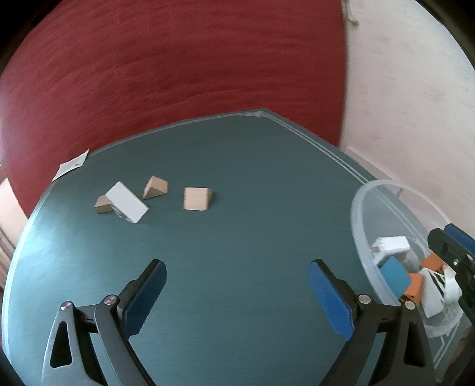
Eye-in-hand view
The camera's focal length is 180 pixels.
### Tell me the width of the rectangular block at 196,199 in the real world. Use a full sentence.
From the image, the width of the rectangular block at 196,199 is estimated at 3.5 cm.

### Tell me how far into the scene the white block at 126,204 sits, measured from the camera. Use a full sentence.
The white block at 126,204 appears at a camera distance of 21.2 cm.

